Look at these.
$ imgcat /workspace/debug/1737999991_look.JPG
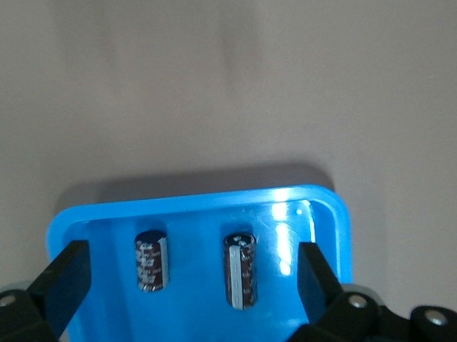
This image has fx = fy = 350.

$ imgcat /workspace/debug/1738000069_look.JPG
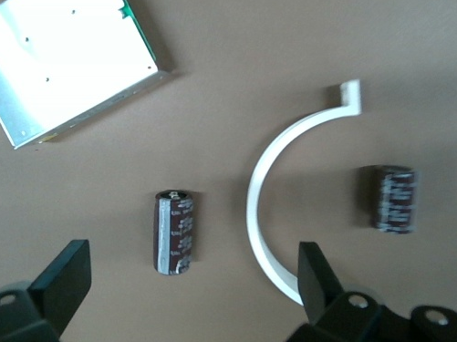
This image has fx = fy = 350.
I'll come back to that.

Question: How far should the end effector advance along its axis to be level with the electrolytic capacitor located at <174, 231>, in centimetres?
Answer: about 10.9 cm

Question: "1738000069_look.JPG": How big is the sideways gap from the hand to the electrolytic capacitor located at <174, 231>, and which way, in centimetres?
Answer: 2.2 cm to the left

